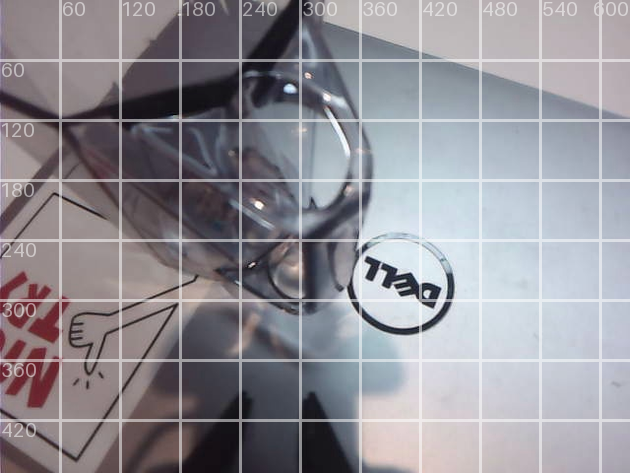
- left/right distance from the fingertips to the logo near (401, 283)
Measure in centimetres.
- Right by 3.8 centimeters
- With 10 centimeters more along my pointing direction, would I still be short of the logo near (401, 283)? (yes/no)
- No
